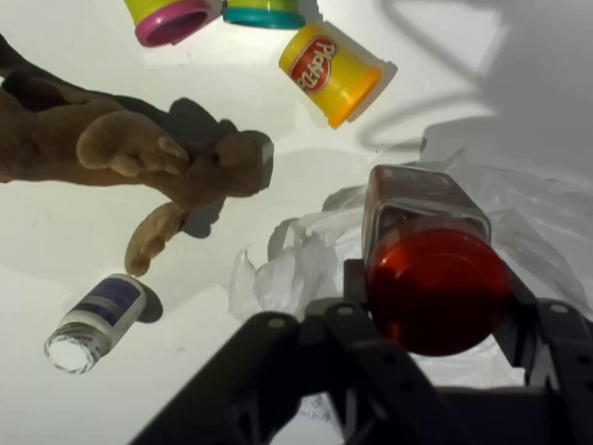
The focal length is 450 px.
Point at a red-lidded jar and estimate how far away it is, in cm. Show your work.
Position in the image: (435, 269)
Opposite edges: (365, 264), (495, 253)
Apparent size = sqrt((495 - 365)**2 + (264 - 253)**2) = 130 px
Real size ~ 4.0 cm
Distance from the camera = focal length * real size / apparent size = 450 * 4.0 / 130 = 13.8 cm
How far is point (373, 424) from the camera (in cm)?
8.7
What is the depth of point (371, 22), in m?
0.303
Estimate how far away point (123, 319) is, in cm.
38.4
